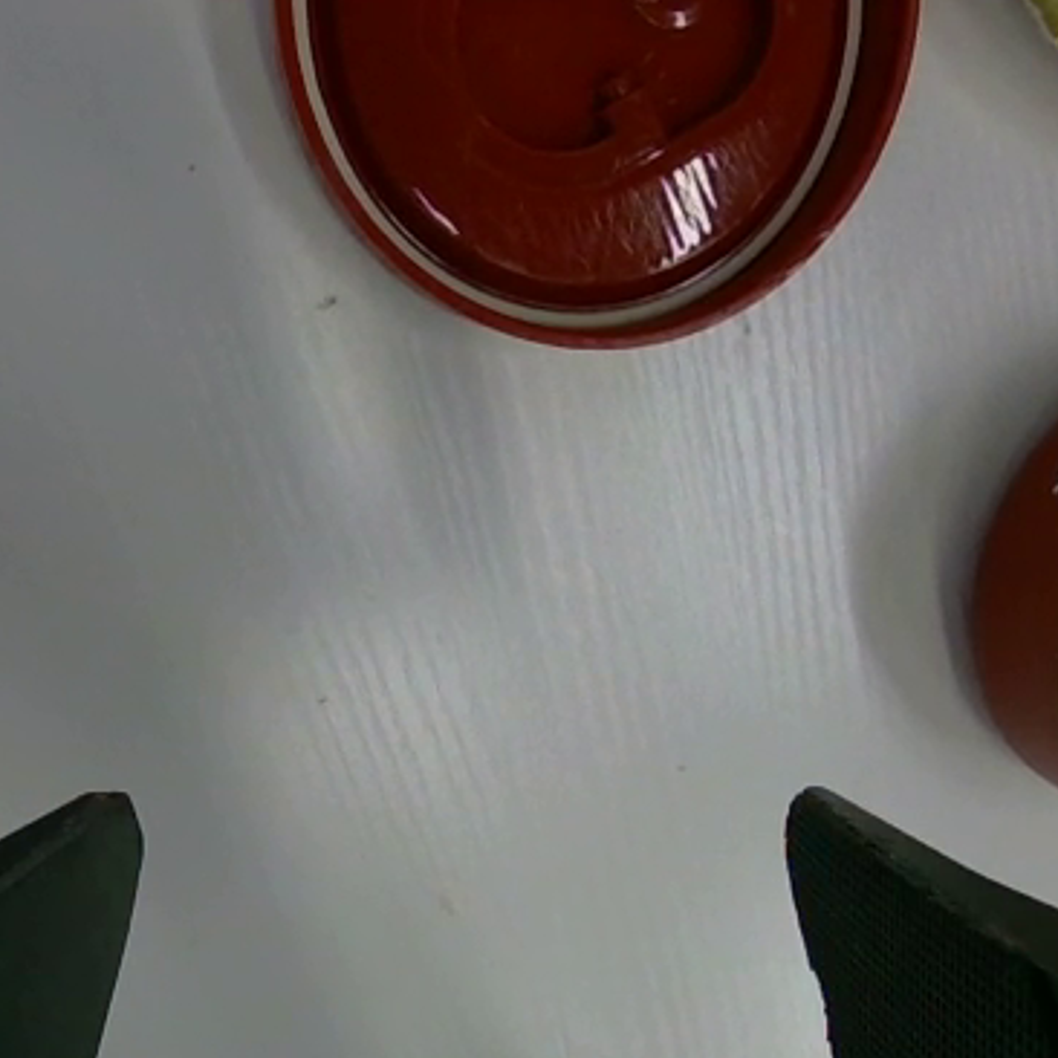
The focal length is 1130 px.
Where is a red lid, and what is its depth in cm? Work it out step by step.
Position in the image: (588, 160)
Endpoints: (319, 163), (871, 163)
Span in pixels = 871 - 319 = 552 px
True span ≈ 10.5 cm
Distance = focal length × true span / span in pixels = 1130 × 10.5 / 552 = 21.5 cm
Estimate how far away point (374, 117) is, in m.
0.201
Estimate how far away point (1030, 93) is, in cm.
23.1
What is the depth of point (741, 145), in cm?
21.4
